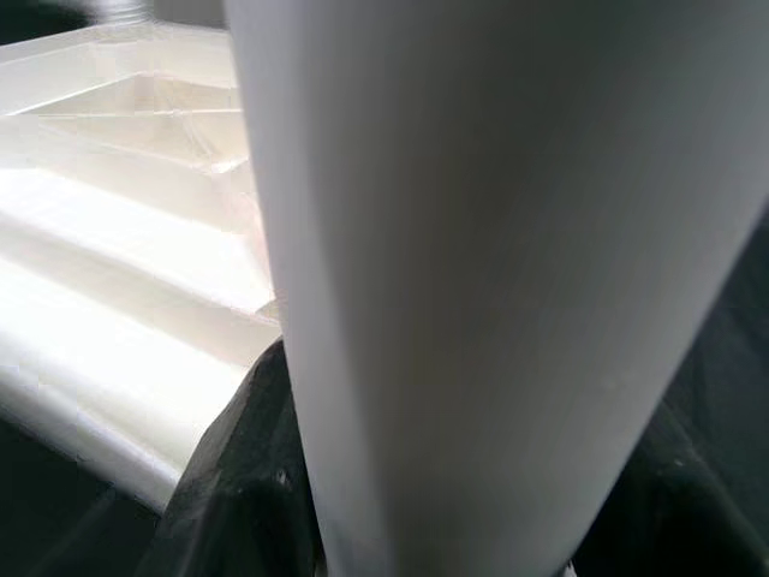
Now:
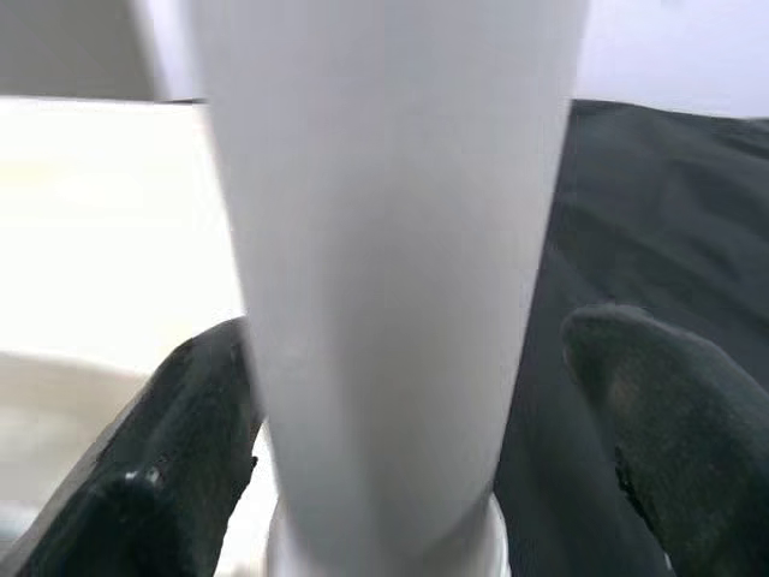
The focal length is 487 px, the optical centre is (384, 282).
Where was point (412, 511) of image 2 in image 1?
out of view
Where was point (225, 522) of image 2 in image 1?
on the gripper
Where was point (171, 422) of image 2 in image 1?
on the gripper
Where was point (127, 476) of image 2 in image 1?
on the gripper
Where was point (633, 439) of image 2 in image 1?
on the gripper
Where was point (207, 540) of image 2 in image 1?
on the gripper
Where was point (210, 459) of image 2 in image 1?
on the gripper
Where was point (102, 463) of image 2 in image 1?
on the gripper
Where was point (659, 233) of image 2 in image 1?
out of view
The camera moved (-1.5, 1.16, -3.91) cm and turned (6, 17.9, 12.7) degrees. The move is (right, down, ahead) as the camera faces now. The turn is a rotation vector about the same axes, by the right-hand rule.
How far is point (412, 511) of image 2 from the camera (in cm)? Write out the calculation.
Match in image 1: out of view, so can't triangulate
Estimated depth ≈ 6.9 cm
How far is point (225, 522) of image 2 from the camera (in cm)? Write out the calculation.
Match in image 1: it moves with the camera, so can't triangulate
Estimated depth ≈ 6.8 cm
